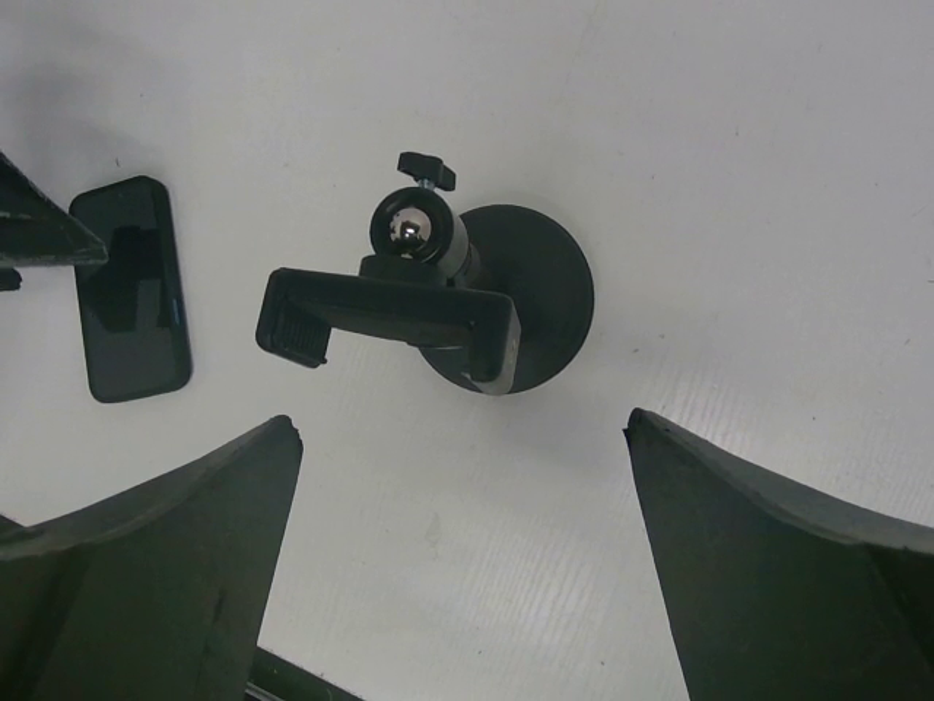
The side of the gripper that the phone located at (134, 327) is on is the left.
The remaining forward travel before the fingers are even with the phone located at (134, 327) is 18.0 cm.
